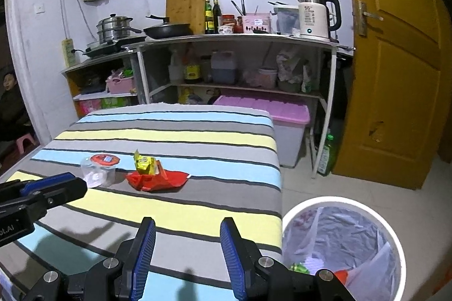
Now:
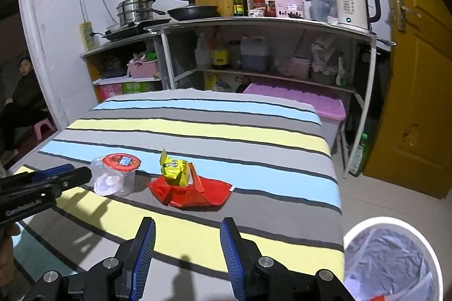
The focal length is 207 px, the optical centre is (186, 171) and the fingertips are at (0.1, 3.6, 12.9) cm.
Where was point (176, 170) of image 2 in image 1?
[146, 163]
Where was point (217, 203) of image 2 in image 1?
[176, 186]
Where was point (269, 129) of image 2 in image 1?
[225, 132]
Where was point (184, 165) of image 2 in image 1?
[152, 160]
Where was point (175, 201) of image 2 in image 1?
[145, 186]
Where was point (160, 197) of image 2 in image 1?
[135, 184]
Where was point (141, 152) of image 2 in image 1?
[119, 155]
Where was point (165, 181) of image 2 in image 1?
[138, 173]
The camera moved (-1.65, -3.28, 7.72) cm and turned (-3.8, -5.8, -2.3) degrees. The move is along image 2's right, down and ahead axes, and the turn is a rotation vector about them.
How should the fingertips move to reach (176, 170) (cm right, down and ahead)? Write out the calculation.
Match in image 1: (146, 163)
Lens distortion: small
Corrected for the turn = (146, 163) rotated by (3.8, 5.8, 2.3) degrees = (168, 148)
Parallax in y = 148 - 170 = -22 px
Pixels from centre = 148 - 171 = -23 px
Depth = (focal length * move down - pixels from centre * move ahead) / parallax = (207 * (-3.28) - (-23) * 7.72) / (-22) = (-678.96 - (-177.56)) / (-22) = -501.4 / (-22) = 22.8 cm
Right of the camera = (x - centre x) * depth / focal length = (176 - 186) * 22.8 / 207 = -1.1 cm
Down from the camera = (y - centre y) * depth / focal length = (170 - 171) * 22.8 / 207 = -0.1 cm
From the fingertips = (right, down, depth) - fingertips = (-1.1, -0.1, 22.8) - (0.1, 3.6, 12.9) = (-1.2, -3.7, 9.9) cm
Between the fingers? no
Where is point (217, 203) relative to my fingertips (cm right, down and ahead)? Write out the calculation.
Match in image 1: (176, 186)
Lens distortion: small
Corrected for the turn = (176, 186) rotated by (3.8, 5.8, 2.3) degrees = (197, 172)
Parallax in y = 172 - 203 = -31 px
Pixels from centre = 172 - 171 = 1 px
Depth = (focal length * move down - pixels from centre * move ahead) / parallax = (207 * (-3.28) - 1 * 7.72) / (-31) = (-678.96 - 7.72) / (-31) = -686.68 / (-31) = 22.2 cm
Right of the camera = (x - centre x) * depth / focal length = (217 - 186) * 22.2 / 207 = 3.3 cm
Down from the camera = (y - centre y) * depth / focal length = (203 - 171) * 22.2 / 207 = 3.4 cm
From the fingertips = (right, down, depth) - fingertips = (3.3, 3.4, 22.2) - (0.1, 3.6, 12.9) = (3.2, -0.2, 9.3) cm
Between the fingers? no
